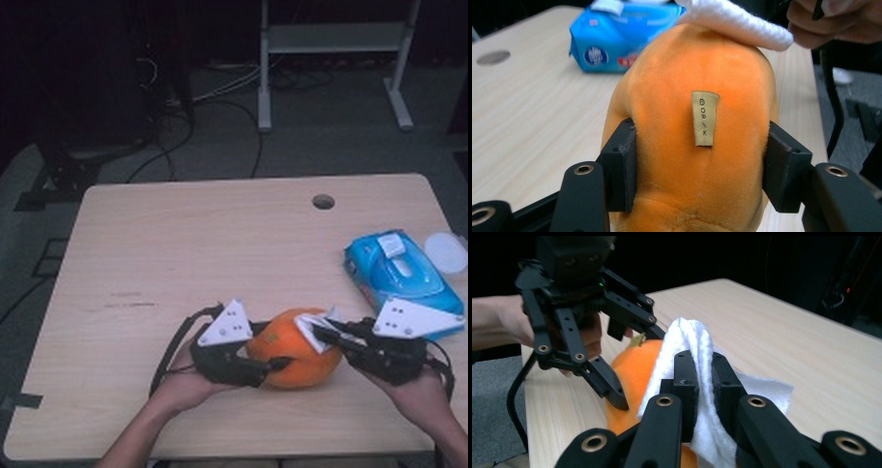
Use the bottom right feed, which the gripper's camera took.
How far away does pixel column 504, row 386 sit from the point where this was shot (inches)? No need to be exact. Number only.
49
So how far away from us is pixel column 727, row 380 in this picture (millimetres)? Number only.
80
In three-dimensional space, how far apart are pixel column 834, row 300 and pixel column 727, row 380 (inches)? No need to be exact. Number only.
76
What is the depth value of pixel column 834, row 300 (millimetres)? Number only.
1559
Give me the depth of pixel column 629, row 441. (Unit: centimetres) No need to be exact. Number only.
6
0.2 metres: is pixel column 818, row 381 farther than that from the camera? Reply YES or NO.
YES.
